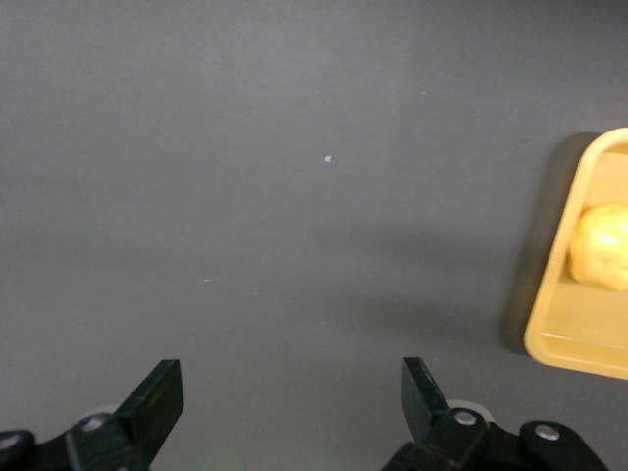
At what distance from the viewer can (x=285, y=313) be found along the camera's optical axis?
0.49 m

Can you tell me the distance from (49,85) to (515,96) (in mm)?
529

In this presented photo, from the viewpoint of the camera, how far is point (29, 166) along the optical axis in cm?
48.0

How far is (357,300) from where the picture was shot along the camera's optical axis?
47.2 cm

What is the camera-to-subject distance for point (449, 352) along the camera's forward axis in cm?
47.4

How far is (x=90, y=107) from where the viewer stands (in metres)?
0.45

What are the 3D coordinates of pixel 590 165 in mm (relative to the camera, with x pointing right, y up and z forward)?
(270, 73, 372)

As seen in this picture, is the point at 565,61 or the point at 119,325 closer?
the point at 565,61

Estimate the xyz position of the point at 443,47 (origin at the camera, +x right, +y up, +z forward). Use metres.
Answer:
(0.129, 0.197, 0.387)

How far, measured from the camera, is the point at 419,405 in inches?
4.89

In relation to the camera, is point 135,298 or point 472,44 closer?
point 472,44

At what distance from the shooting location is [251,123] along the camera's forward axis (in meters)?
0.43

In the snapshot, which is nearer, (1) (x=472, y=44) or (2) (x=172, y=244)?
(1) (x=472, y=44)

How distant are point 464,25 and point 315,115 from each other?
17.4 centimetres

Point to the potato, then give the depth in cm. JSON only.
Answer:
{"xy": [599, 245], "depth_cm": 37.5}

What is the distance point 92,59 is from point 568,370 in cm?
67.6

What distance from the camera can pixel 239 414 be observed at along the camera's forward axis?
0.54 metres

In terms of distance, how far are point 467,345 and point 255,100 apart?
387 millimetres
